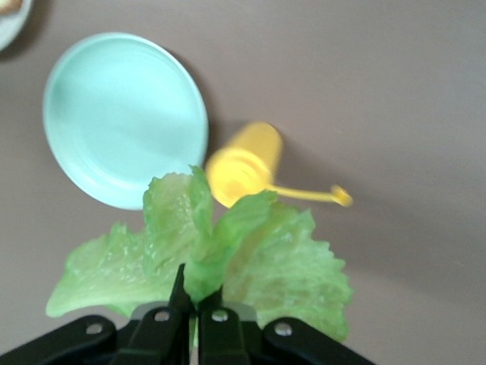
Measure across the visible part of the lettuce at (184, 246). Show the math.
Actual span: about 9.4 cm
Endpoints: (94, 239), (340, 260)
Apparent span = sqrt((340 - 94)^2 + (260 - 239)^2) = 247 px
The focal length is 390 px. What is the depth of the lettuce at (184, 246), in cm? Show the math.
Distance from the camera = focal length * actual span / apparent span = 390 * 9.4 / 247 = 14.8 cm
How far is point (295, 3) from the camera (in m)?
0.39
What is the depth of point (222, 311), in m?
0.12
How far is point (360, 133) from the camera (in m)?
0.40
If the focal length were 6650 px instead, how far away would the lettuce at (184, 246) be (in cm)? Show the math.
Distance from the camera = focal length * actual span / apparent span = 6650 * 9.4 / 247 = 253.1 cm
